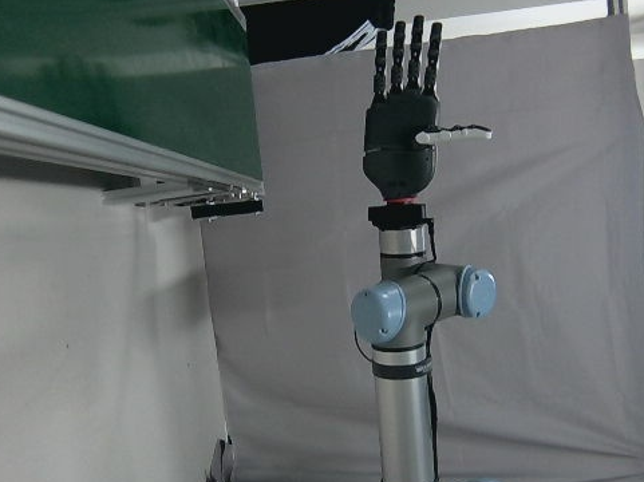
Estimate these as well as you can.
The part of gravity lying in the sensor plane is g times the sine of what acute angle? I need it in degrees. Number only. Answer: 84
